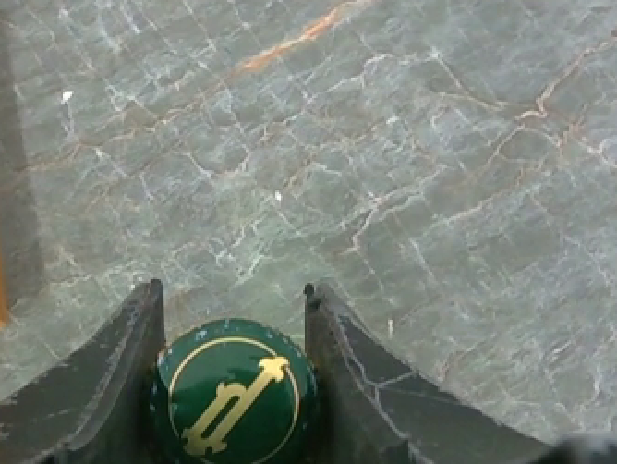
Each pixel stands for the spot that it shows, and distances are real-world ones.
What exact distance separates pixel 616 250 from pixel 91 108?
0.768 feet

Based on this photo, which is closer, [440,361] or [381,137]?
[440,361]

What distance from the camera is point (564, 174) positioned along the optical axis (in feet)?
1.054

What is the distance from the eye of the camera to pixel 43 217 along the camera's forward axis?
0.984 ft

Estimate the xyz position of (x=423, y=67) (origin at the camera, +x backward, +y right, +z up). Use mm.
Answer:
(-332, 52, 75)

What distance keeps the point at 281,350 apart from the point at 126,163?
217 mm

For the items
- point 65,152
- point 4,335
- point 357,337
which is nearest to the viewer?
point 357,337

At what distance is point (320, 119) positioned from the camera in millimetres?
322

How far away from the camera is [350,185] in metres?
0.313

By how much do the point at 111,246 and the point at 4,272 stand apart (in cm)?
4.6

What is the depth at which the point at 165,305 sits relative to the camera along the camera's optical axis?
29.3 centimetres

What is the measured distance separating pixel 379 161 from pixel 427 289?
0.193 feet

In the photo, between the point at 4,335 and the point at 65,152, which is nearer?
the point at 4,335

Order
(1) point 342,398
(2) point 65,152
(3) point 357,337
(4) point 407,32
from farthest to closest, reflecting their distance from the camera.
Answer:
(4) point 407,32
(2) point 65,152
(3) point 357,337
(1) point 342,398

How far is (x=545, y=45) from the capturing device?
0.340 m

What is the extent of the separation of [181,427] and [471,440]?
31 millimetres

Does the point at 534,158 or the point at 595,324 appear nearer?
the point at 595,324

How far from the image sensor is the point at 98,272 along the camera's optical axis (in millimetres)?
295

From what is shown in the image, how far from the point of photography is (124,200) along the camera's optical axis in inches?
11.98

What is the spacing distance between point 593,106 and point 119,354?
0.282 metres

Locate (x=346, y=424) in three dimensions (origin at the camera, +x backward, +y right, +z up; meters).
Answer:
(-0.081, 0.004, -0.021)

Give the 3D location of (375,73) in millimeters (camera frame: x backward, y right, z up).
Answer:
(-330, 30, 72)

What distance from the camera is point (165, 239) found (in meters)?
0.301
